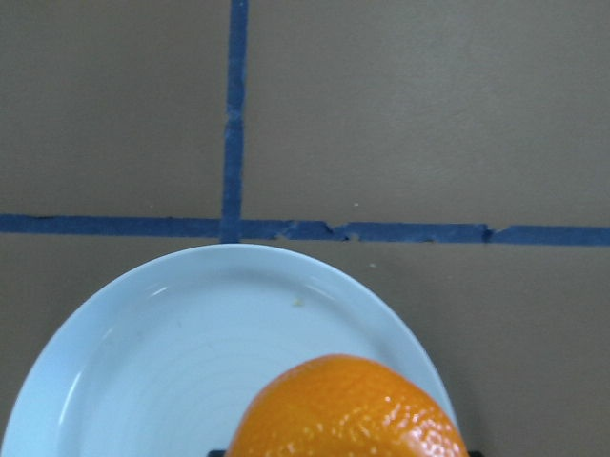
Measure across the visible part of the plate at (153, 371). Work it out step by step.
True size ≈ 16.6 cm
Edge pixels: (27, 376), (404, 322)
Size in the image = √((404 − 27)² + (376 − 322)²) = 381 px
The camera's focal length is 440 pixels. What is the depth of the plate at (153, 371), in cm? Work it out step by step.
Depth = focal length × true size ÷ size in the image = 440 × 16.6 ÷ 381 = 19.2 cm
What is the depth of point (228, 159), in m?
0.229
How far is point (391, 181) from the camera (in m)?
0.225
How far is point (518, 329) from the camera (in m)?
0.208
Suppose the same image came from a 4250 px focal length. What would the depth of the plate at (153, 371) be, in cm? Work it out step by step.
Depth = focal length × true size ÷ size in the image = 4250 × 16.6 ÷ 381 = 185.2 cm
